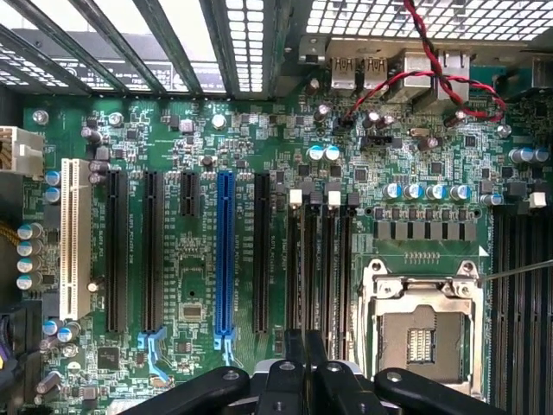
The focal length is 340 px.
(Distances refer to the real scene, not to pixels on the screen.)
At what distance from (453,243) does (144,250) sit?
0.588 ft

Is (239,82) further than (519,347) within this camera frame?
No

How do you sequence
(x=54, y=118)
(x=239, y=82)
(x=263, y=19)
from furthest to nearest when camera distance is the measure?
(x=54, y=118) > (x=239, y=82) > (x=263, y=19)

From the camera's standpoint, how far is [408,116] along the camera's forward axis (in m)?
0.201

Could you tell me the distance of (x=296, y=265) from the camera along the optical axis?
19.5 cm

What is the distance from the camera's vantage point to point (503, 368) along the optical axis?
0.203 meters

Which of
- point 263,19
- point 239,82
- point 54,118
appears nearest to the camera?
point 263,19

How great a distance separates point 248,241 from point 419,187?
0.103 m

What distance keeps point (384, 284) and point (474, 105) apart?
0.392 ft

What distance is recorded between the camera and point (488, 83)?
0.198 metres

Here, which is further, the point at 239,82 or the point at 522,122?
the point at 522,122

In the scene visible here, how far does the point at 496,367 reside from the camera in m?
0.202

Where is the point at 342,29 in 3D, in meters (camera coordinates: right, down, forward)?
(0.031, -0.084, 0.156)

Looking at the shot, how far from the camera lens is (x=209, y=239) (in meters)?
0.196

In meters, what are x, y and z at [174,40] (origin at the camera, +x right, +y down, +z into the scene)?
(-0.039, -0.066, 0.130)

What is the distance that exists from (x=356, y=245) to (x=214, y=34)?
13.4 cm

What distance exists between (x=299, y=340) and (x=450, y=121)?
0.153 meters

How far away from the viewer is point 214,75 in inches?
6.56

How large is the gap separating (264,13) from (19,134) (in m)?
0.142

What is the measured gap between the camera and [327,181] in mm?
199

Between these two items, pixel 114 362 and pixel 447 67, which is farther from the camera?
pixel 114 362

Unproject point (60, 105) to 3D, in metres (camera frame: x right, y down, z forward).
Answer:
(-0.122, -0.060, 0.191)

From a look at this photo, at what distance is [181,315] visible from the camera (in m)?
0.195
